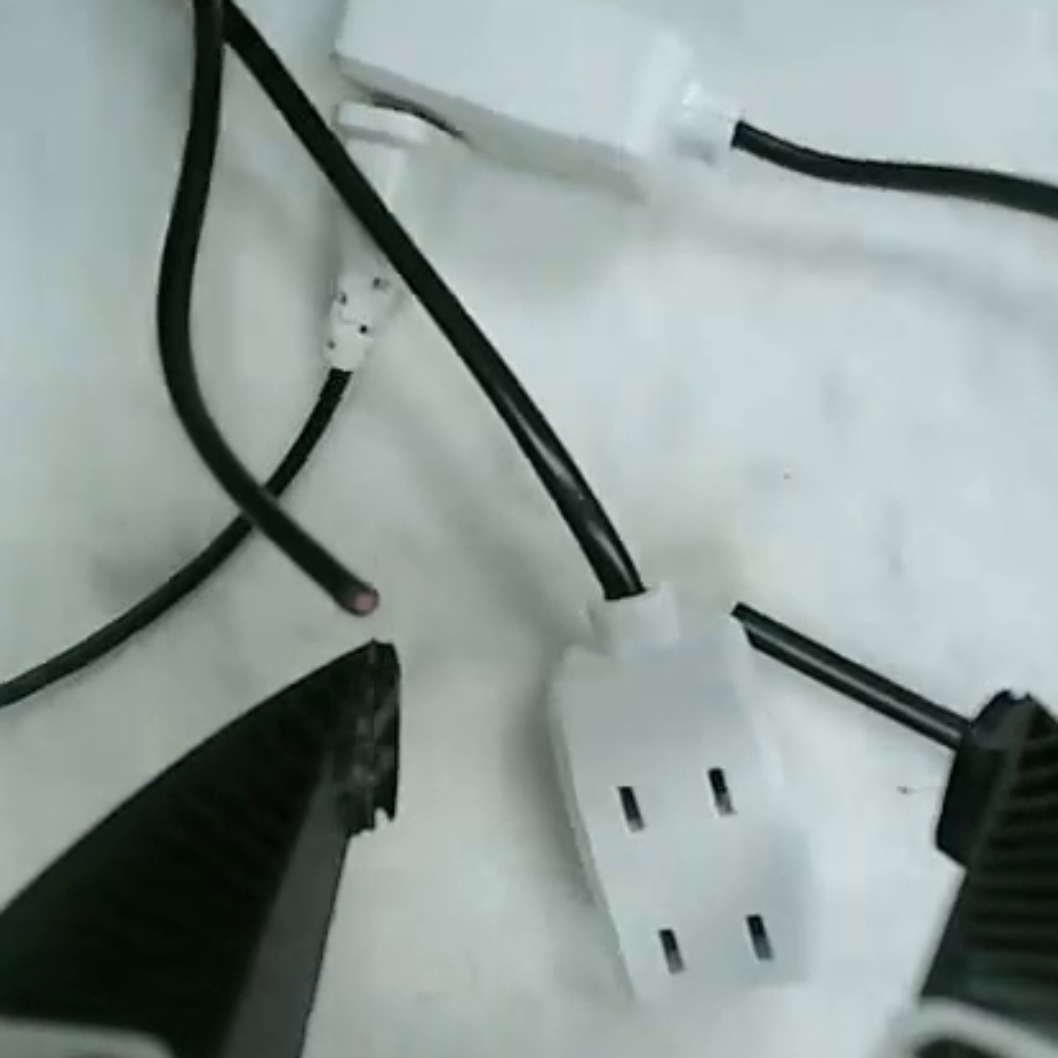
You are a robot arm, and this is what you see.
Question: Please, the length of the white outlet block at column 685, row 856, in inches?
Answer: Somewhere around 2.3 inches.

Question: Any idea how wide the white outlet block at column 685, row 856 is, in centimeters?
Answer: Somewhere near 3.1 centimeters.

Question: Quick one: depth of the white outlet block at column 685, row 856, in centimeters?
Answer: Depth: 16.4 centimeters.

